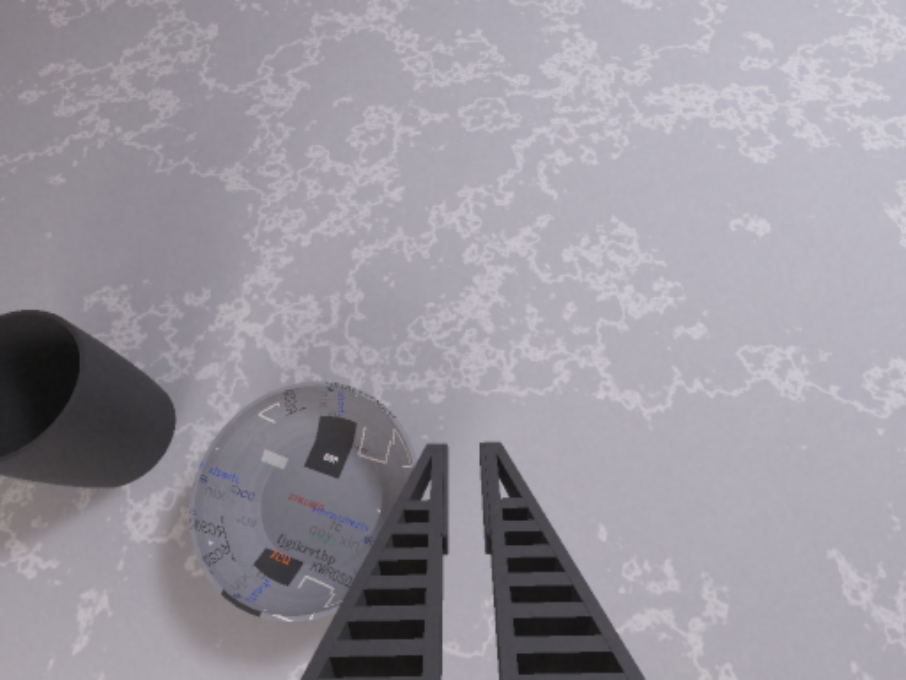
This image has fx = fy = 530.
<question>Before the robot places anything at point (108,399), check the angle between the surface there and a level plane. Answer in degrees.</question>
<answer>89</answer>
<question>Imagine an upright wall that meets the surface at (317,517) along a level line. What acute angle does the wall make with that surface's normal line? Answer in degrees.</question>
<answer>0</answer>
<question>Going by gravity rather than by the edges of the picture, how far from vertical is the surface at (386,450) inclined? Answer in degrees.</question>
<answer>45</answer>
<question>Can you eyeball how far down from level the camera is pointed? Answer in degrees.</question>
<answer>66</answer>
